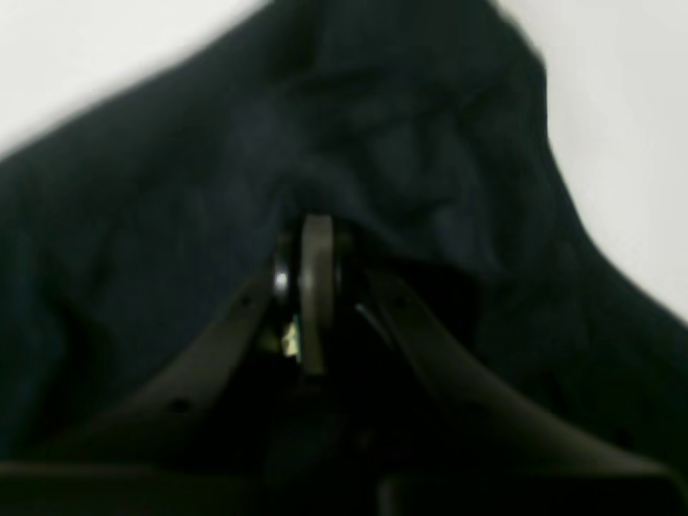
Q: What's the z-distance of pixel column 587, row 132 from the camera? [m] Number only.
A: 0.164
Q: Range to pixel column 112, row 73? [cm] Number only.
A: 14.7
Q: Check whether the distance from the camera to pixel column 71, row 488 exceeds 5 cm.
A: No.
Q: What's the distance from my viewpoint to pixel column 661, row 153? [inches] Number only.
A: 6.5
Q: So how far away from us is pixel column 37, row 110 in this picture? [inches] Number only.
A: 5.6
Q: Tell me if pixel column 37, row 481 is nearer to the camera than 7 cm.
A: Yes.
